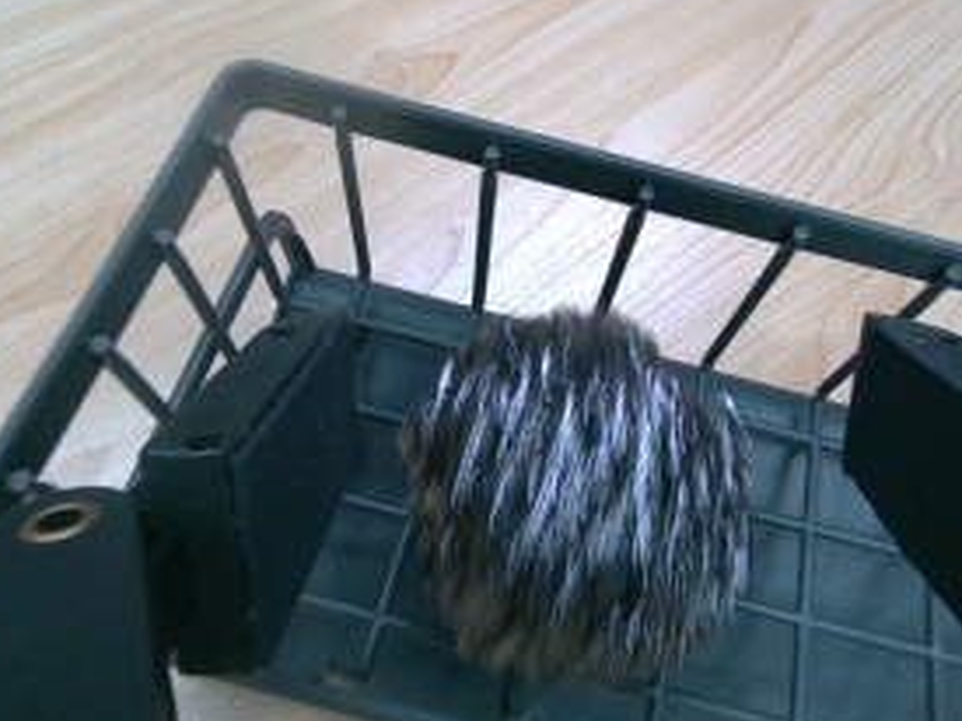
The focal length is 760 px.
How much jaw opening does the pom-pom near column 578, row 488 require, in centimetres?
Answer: 5.3
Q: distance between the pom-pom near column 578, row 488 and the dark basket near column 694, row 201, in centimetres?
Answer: 5.3
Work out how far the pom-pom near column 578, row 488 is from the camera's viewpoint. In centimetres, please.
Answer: 10.9
